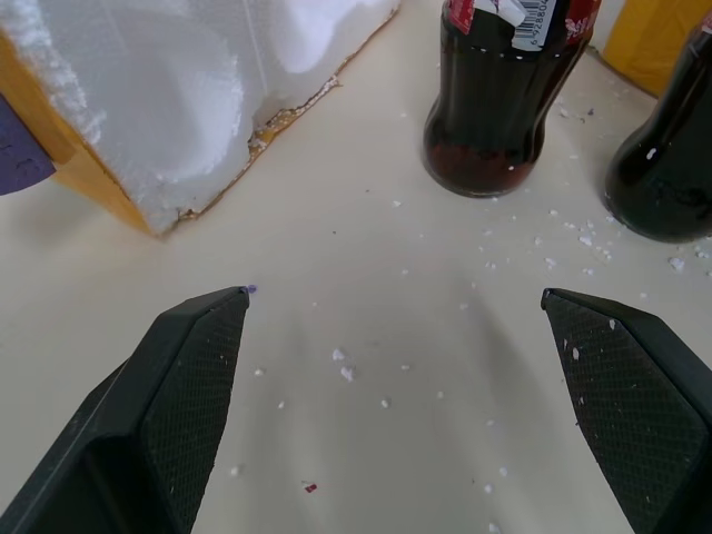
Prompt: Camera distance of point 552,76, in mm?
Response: Maybe 163 mm.

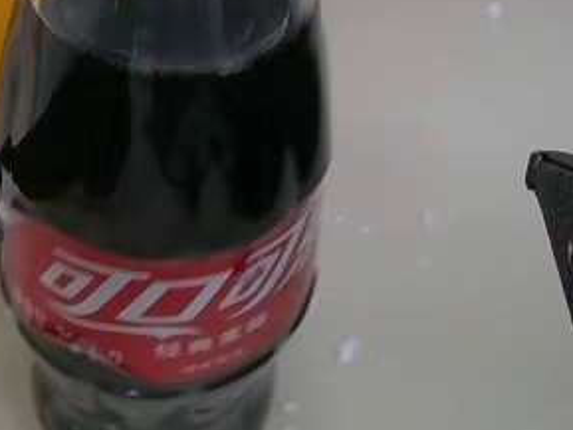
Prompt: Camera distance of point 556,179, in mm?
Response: Maybe 103 mm.

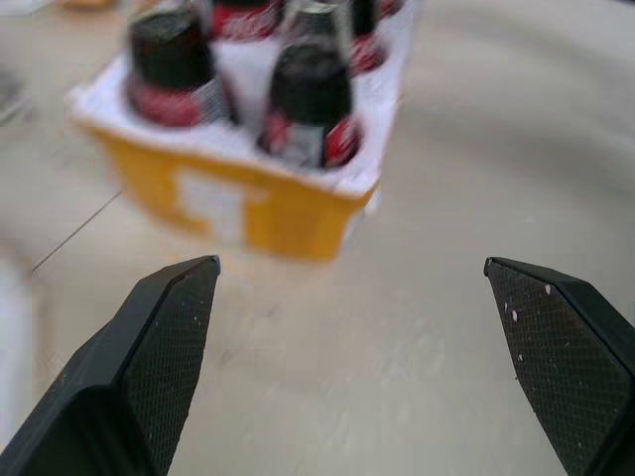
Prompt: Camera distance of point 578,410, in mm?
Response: Maybe 67 mm.

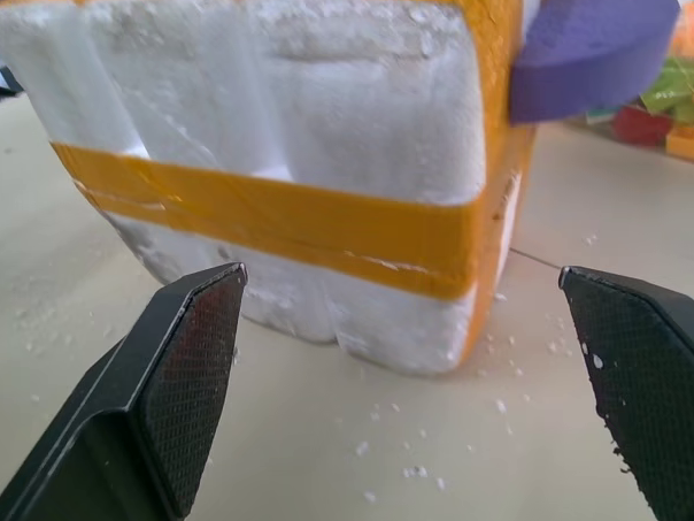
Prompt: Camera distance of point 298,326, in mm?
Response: Maybe 263 mm.

